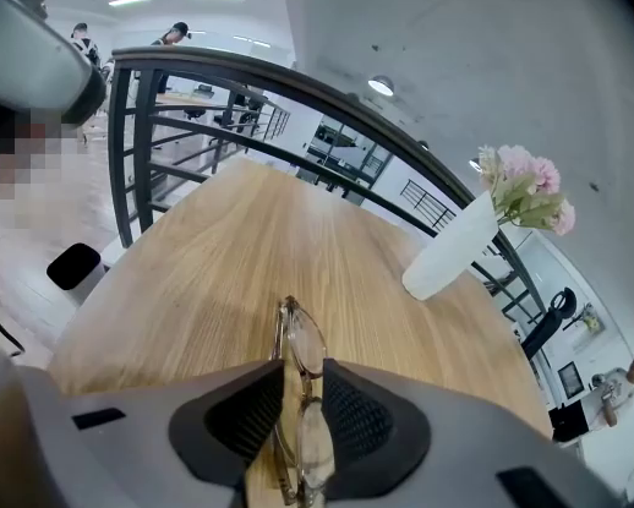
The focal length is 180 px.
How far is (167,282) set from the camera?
0.403 ft

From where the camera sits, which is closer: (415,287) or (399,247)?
(415,287)

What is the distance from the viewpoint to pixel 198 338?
0.11 metres

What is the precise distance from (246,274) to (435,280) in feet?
0.92

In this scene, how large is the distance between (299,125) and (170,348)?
623.0cm

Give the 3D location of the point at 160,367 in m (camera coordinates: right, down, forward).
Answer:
(-0.097, 0.070, 0.080)

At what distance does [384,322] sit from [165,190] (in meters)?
1.39

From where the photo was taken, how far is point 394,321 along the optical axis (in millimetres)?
223

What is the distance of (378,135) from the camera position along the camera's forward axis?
0.50m

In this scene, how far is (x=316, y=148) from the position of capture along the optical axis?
557.2 cm

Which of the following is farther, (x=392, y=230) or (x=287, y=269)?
(x=392, y=230)

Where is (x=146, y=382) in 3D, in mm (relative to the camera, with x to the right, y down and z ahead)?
(-102, 76, 68)

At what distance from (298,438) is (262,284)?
0.13 meters

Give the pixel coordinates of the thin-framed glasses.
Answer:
[302,336]

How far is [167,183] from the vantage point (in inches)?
40.04

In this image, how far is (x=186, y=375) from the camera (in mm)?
85

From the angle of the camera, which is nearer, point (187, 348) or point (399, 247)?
point (187, 348)

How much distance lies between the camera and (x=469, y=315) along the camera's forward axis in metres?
0.38
